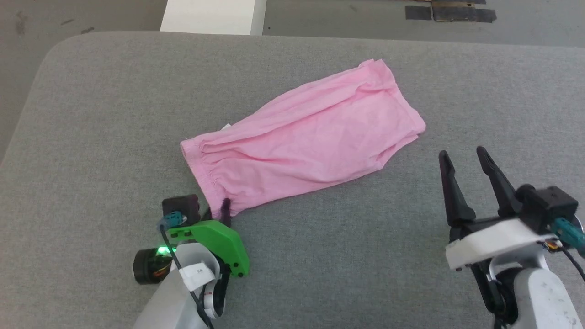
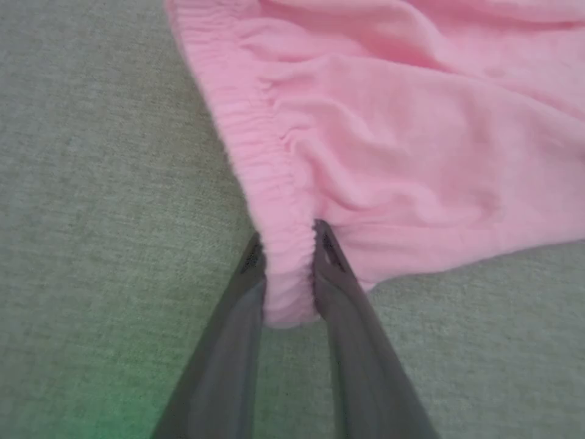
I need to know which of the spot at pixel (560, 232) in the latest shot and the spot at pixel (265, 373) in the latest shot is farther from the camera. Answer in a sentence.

I'd go with the spot at pixel (560, 232) in the latest shot.

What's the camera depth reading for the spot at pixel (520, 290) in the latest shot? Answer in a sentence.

I'd say 10.5 centimetres.

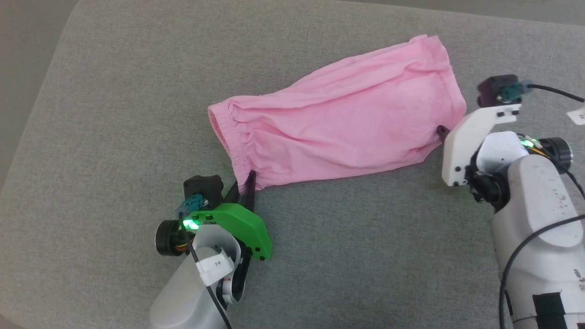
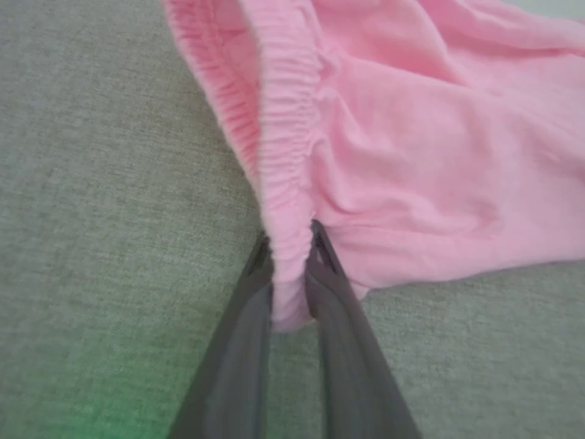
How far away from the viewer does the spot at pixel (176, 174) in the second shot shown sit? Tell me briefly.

Roughly 9.9 centimetres from the viewpoint.

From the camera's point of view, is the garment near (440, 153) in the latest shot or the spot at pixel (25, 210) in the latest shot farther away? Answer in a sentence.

It would be the garment near (440, 153) in the latest shot.

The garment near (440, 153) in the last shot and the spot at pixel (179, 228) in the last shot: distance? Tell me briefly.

About 9.5 centimetres.

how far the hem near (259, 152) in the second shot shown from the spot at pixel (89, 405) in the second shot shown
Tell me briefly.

8.4 centimetres

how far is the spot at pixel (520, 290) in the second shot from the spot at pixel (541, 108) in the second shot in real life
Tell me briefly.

Best guess: 6.9 centimetres.

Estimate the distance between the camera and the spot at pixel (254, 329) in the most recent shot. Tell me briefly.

6.6 centimetres, roughly.

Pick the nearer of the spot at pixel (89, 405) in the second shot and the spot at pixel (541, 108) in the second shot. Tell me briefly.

Closer: the spot at pixel (89, 405) in the second shot

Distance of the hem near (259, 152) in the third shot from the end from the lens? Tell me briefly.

Somewhere near 9.4 centimetres.

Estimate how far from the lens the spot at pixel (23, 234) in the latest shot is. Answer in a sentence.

It's roughly 8.2 centimetres from the lens.

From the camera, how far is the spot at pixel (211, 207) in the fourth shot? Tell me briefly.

Roughly 9.6 centimetres.

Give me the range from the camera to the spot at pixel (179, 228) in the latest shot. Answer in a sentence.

It's about 9.1 centimetres away.

